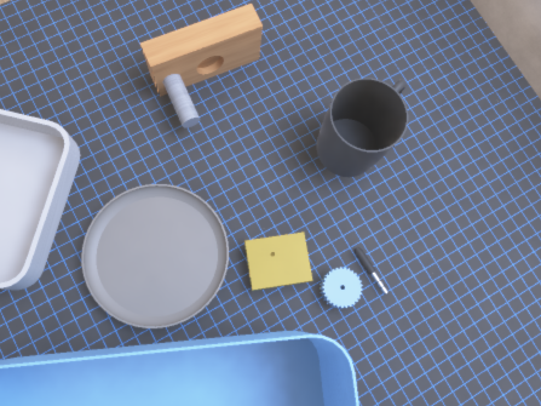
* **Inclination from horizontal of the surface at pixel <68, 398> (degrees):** 0
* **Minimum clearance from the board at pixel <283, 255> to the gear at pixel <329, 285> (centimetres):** 1.2
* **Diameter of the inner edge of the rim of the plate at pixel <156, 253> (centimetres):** 16.3
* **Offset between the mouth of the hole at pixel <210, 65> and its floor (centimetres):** 1.0
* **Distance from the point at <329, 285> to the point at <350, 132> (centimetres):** 19.9
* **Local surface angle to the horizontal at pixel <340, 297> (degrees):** 0
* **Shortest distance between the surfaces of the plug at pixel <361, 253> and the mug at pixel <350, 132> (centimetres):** 8.8
